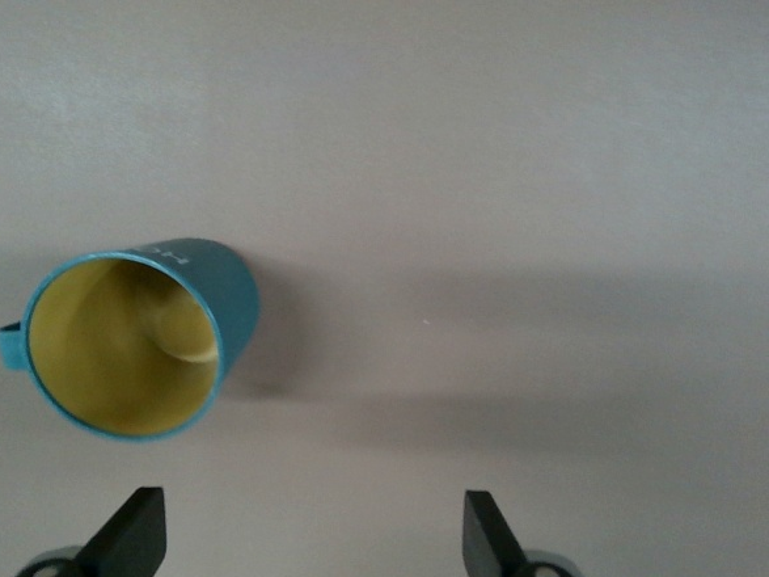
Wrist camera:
Relative to the end effector, the teal handle at pixel (11, 337) falls on the left.
Measured left/right from the fingertips, the cup at pixel (130, 337) sits 0.11m to the left.
The axial distance from the jaws to the cup at pixel (130, 337) is 0.13m.
The teal handle at pixel (11, 337) appears at a camera distance of 0.23m.
